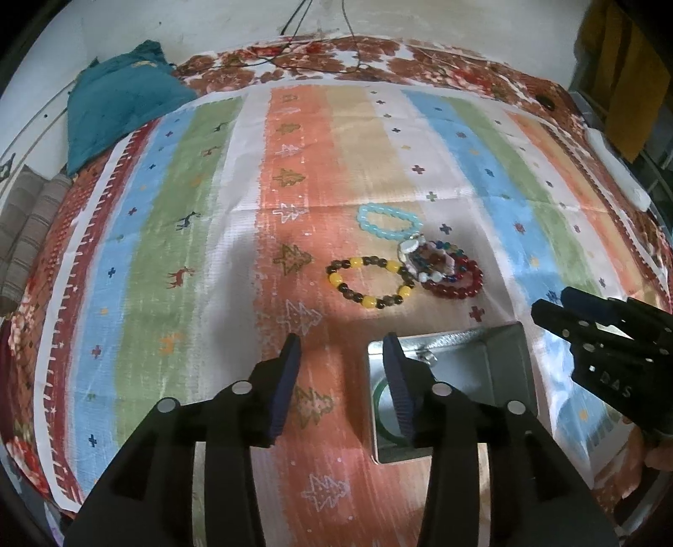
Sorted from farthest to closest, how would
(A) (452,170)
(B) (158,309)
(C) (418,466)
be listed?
(A) (452,170), (B) (158,309), (C) (418,466)

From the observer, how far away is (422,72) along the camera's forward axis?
0.569 m

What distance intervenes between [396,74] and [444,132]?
0.324 m

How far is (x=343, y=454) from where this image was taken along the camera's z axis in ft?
0.604

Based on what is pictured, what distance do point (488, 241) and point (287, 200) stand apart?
26.5cm

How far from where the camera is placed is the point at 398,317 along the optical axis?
0.250m

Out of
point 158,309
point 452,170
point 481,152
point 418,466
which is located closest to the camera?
point 418,466

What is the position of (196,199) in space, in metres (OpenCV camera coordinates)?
(-0.203, -0.110, 0.309)

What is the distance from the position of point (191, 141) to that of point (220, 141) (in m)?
0.074

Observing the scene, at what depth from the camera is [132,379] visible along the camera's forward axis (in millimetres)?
193

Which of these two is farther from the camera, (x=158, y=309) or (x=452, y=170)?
(x=452, y=170)

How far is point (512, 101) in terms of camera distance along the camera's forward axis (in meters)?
0.580

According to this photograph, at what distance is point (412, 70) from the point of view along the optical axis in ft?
1.854

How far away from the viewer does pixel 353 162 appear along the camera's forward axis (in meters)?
0.353

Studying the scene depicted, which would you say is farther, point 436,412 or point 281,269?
point 281,269

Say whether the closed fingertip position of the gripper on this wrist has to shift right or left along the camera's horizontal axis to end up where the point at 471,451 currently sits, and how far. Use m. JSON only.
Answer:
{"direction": "right", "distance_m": 0.033}

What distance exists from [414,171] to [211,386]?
37.3cm

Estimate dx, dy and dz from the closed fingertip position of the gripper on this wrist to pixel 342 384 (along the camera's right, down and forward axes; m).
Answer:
(0.001, 0.059, 0.084)

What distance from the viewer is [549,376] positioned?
207mm

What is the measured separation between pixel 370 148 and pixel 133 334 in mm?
419

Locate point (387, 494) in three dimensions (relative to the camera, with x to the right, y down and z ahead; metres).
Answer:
(0.040, 0.189, 0.165)

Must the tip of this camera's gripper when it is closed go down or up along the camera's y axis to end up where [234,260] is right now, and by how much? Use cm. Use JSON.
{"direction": "up", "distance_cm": 5.4}

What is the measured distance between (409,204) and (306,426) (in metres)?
0.281

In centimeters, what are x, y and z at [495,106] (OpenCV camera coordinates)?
(45.5, -50.6, 53.9)

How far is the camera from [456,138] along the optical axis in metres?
0.408

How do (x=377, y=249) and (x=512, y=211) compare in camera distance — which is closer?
(x=377, y=249)

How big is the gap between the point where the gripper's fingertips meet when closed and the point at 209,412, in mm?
79
